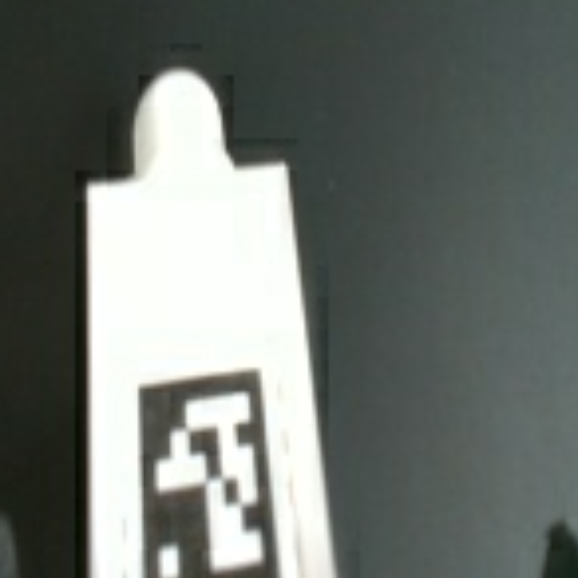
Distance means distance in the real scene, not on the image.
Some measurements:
Distance (the spot at pixel [61, 330], the spot at pixel [500, 156]):
11.1 centimeters
depth reading for the spot at pixel [227, 239]:
10.6 centimeters
camera-nearest of the spot at pixel [136, 441] and the spot at pixel [564, 17]:
the spot at pixel [136, 441]
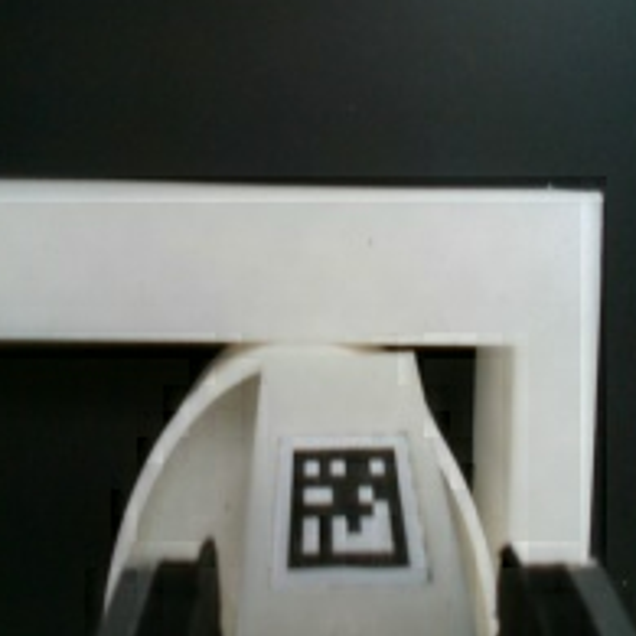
Distance (the spot at pixel [174, 331], the spot at pixel [128, 282]):
1.2 centimeters
depth reading for the spot at pixel [314, 291]:
12.0 centimeters
camera-nearest of the spot at pixel [458, 435] and the spot at pixel [128, 282]:
the spot at pixel [128, 282]
